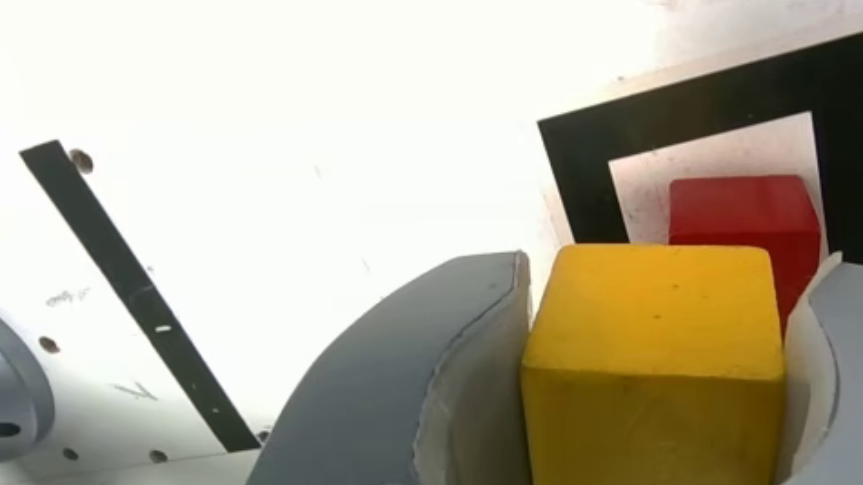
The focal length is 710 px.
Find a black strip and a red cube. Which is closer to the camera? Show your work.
Black strip: at (138, 295), depth ≈ 28.8 cm
Red cube: at (740, 220), depth ≈ 19.4 cm
Compare the depths: 19.4 < 28.8
Closer: red cube
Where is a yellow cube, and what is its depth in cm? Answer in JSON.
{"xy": [654, 389], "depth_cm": 10.6}
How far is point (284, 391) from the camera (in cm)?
30.2
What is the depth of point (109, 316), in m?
0.30
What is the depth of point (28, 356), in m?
0.32
